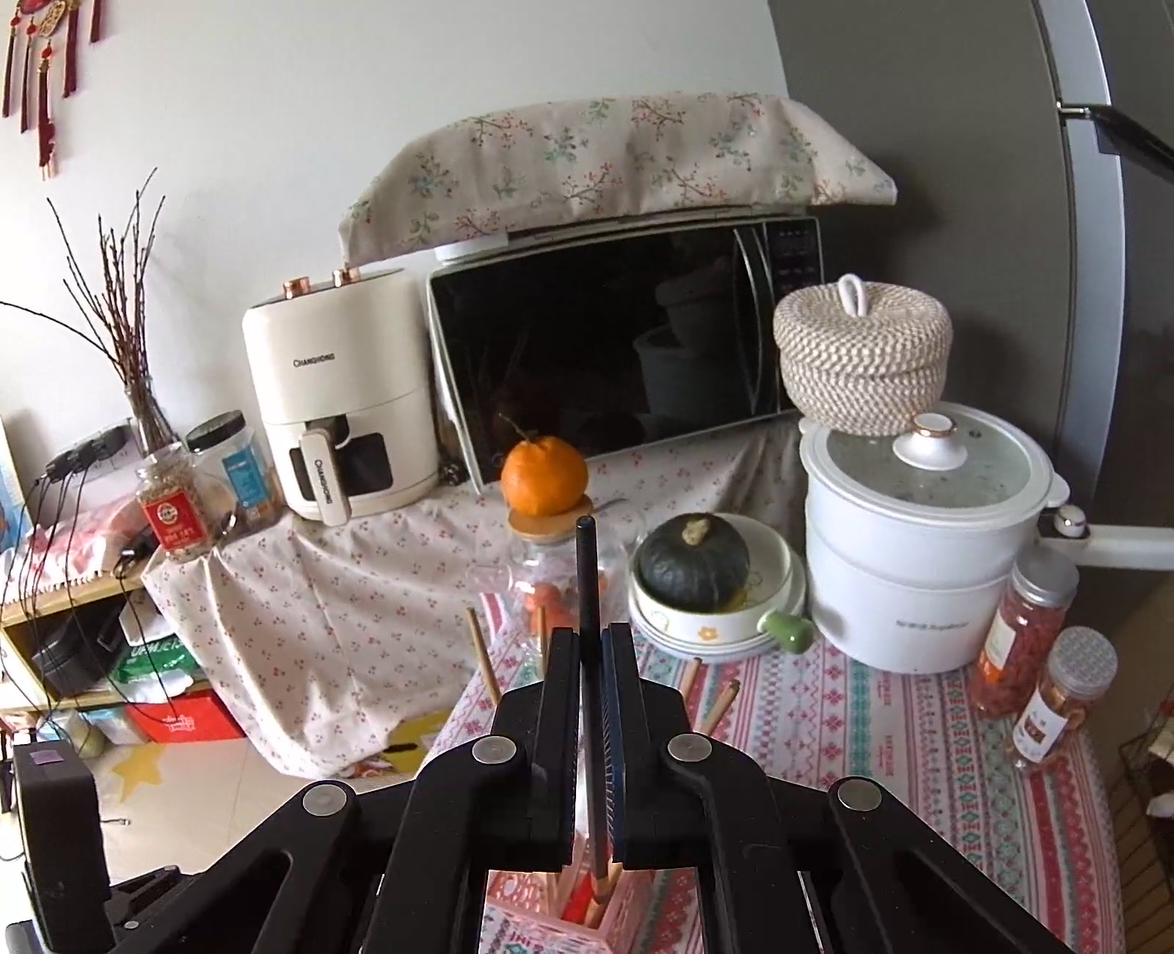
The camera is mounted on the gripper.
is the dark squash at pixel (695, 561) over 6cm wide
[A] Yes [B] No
A
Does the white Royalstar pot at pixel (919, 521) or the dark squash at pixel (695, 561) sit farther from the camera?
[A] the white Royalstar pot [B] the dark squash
B
